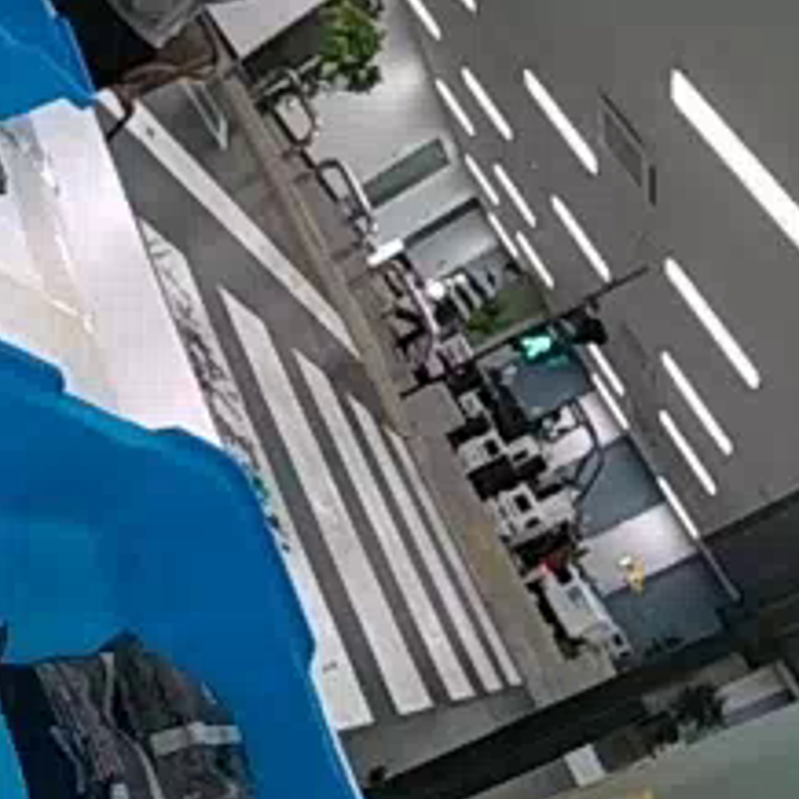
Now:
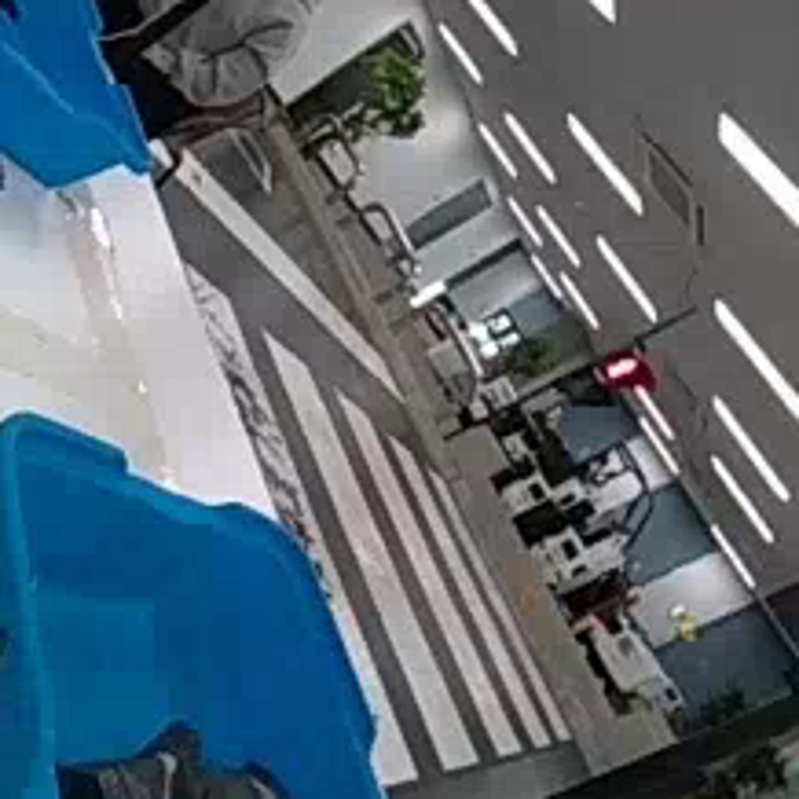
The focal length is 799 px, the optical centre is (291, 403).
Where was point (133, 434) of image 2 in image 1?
[79, 369]
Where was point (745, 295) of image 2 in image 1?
[694, 253]
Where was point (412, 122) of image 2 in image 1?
[369, 77]
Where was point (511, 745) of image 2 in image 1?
[464, 690]
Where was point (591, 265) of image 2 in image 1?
[547, 224]
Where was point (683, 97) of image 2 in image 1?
[638, 53]
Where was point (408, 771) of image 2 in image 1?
[363, 716]
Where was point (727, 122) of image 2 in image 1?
[679, 80]
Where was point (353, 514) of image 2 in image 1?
[310, 468]
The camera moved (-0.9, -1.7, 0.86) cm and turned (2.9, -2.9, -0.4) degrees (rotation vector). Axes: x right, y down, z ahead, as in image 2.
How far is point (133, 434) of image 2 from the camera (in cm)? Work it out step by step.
Match in image 1: (79, 369)
Lens distortion: small
Corrected for the turn = (79, 369) rotated by (-2.9, 2.9, 0.4) degrees = (122, 408)
Shift in y = 408 - 434 = -26 px
Pixels from centre = 408 - 403 = 5 px
Depth = (focal length * move down - pixels from centre * move ahead) / shift = (799 * (-1.7) - 5 * 0.86) / (-26) = (-1358.3 - 4.3) / (-26) = -1362.6 / (-26) = 52.4 cm
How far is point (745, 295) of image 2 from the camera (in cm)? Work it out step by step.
Match in image 1: (694, 253)
Lens distortion: small
Corrected for the turn = (694, 253) rotated by (-2.9, 2.9, 0.4) degrees = (743, 294)
Shift in x = 743 - 745 = -2 px, too small to triangulate
Depth ≈ 568.9 cm
